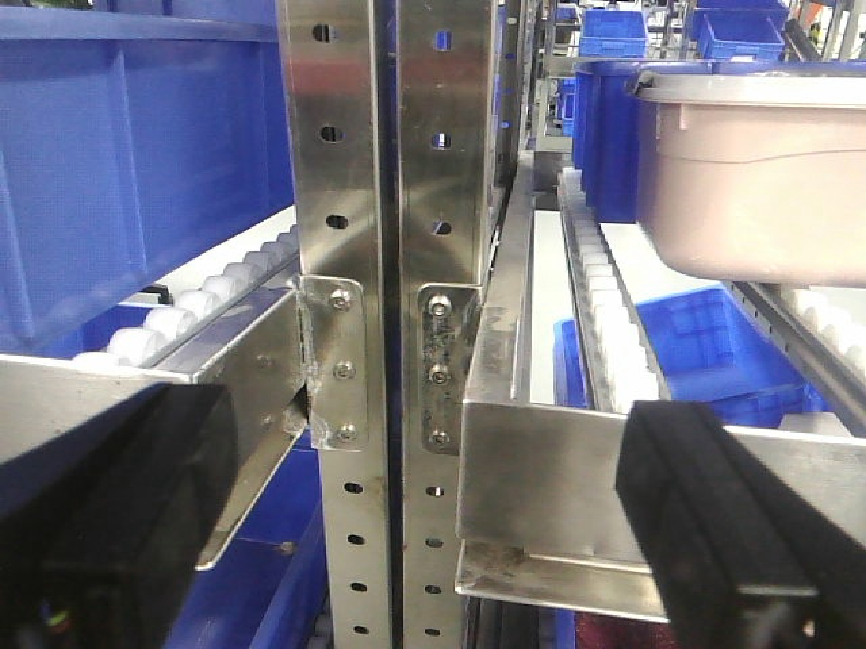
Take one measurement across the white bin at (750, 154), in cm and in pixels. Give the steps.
True size ≈ 15.6 cm
Opposite edges: (749, 279), (752, 76)
Apparent size = √((752 - 749)² + (279 - 76)²) = 203 px
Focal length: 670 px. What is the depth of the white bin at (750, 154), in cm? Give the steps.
Distance = focal length · true size / apparent size = 670 · 15.6 / 203 = 51.5 cm
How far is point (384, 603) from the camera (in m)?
0.524
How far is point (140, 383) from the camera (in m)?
0.276
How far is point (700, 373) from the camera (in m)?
1.266
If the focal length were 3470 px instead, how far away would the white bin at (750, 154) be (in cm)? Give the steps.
Distance = focal length · true size / apparent size = 3470 · 15.6 / 203 = 266.7 cm
